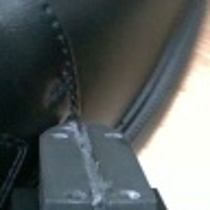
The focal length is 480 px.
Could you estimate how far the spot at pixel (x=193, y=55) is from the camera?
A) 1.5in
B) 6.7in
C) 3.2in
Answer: B)
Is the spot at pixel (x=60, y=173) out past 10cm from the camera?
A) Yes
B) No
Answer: B)
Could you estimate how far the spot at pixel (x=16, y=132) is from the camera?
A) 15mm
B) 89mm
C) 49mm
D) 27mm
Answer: B)
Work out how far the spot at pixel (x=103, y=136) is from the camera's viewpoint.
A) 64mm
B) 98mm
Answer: B)
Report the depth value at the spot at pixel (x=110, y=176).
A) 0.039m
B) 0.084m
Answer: B)
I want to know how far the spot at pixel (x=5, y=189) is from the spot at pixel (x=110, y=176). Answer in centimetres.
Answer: 2.1cm
